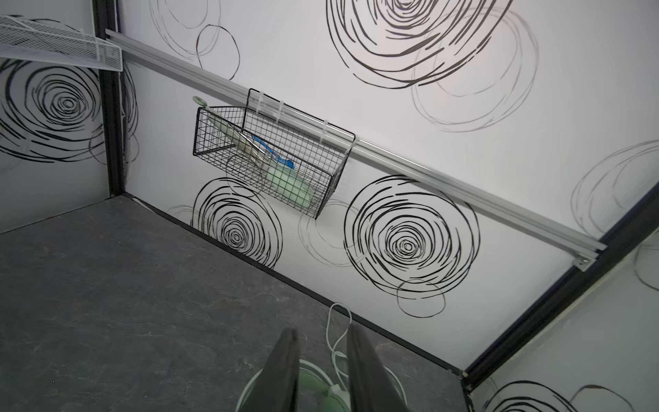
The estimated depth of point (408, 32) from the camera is 43 cm.
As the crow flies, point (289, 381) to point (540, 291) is 68 cm.
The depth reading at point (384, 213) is 57 cm.
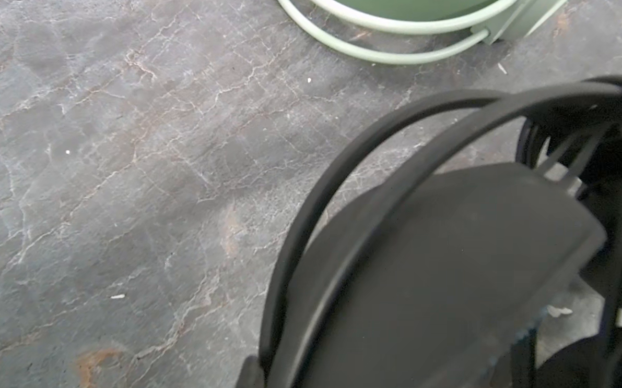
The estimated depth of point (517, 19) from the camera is 22 cm.
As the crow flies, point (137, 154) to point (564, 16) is 34 cm.
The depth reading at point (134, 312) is 15 cm.
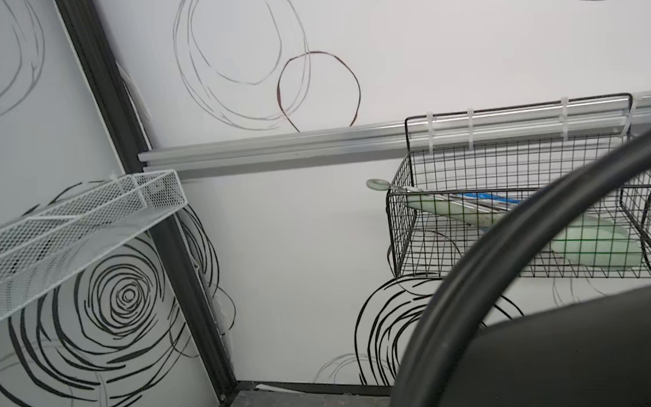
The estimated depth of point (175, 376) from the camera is 71 cm.
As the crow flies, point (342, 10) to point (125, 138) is 37 cm.
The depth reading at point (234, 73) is 58 cm.
